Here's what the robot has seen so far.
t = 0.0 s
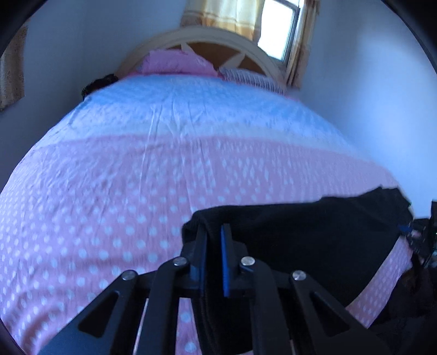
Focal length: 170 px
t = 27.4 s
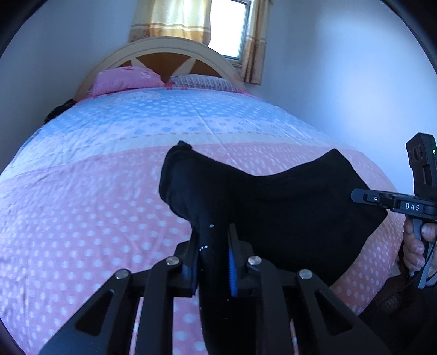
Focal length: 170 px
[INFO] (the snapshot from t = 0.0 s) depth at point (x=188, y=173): 9.3 in.
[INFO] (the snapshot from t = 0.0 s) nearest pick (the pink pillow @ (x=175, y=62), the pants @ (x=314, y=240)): The pants.
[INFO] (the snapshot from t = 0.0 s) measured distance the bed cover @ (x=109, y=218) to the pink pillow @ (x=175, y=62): 49.7 in.
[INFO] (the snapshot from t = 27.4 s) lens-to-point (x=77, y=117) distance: 21.5 in.
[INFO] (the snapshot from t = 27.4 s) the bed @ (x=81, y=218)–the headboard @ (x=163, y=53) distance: 68.3 in.
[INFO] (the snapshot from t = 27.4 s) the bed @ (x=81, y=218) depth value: 6.8 in.
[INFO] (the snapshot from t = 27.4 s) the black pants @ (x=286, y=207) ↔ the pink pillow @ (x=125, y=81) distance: 53.8 in.
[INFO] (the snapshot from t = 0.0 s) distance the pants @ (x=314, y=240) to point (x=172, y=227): 6.6 in.
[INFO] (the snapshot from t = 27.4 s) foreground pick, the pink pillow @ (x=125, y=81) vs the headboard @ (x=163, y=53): The pink pillow.
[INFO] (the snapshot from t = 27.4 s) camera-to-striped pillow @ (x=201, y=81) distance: 51.2 in.
